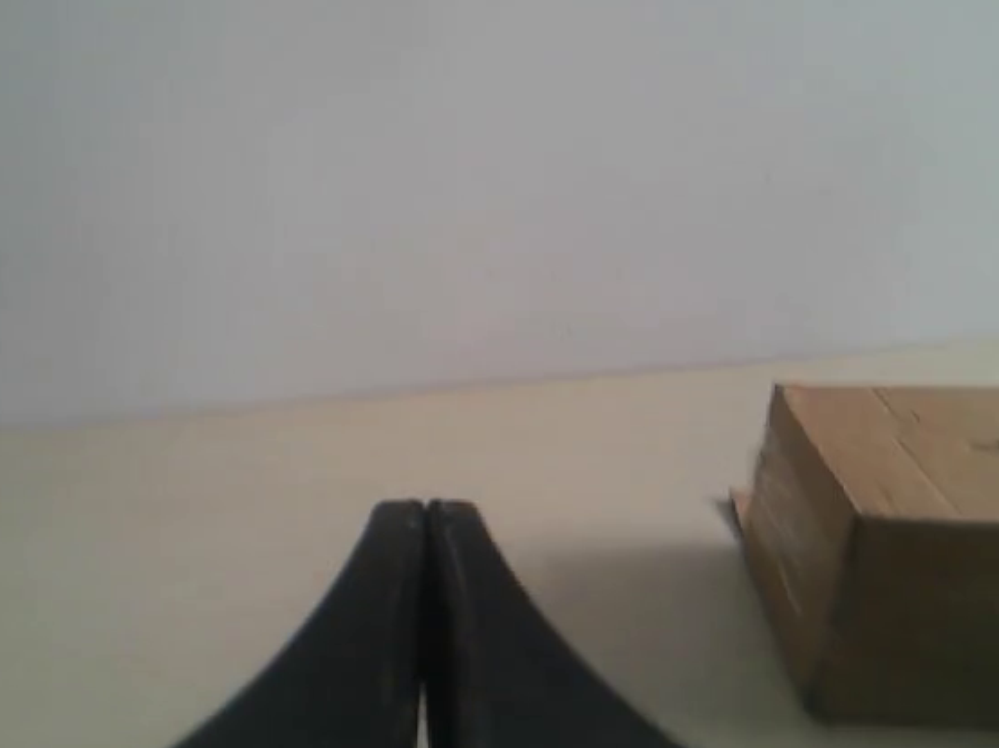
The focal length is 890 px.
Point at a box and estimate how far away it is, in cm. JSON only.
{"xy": [889, 551], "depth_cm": 34.9}
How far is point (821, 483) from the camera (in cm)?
39.3
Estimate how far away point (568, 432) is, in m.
0.656
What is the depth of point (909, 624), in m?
0.359
